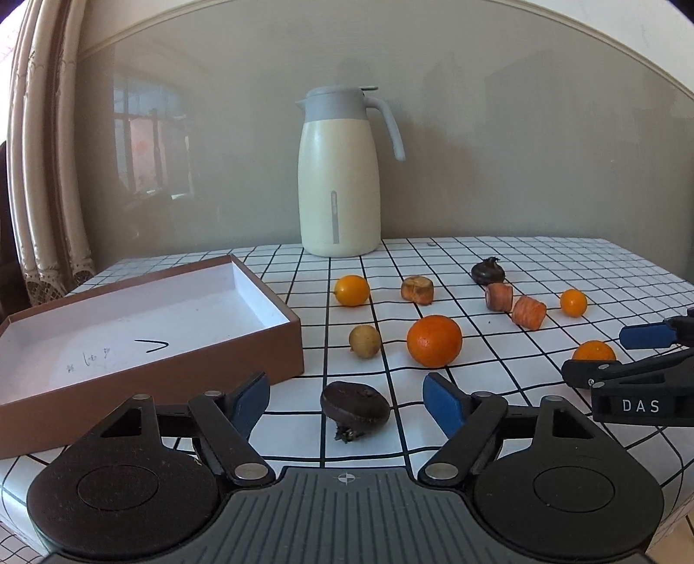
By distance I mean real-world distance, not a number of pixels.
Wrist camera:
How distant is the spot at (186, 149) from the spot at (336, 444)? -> 62.6 centimetres or so.
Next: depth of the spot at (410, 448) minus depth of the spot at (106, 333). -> Looks like -12.4 centimetres.
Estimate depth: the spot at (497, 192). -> Somewhere near 60.3 centimetres.
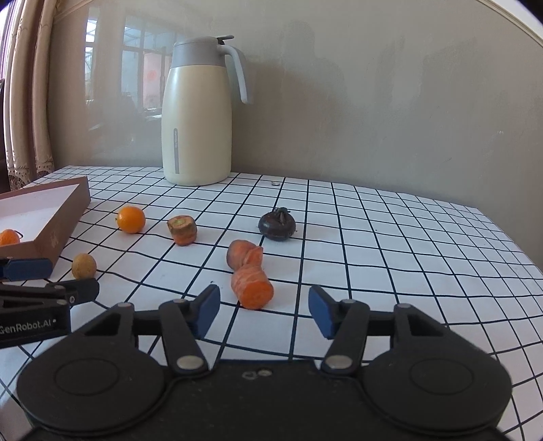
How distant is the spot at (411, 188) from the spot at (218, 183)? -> 41.6 centimetres or so.
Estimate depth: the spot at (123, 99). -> Somewhere near 51.2 centimetres.
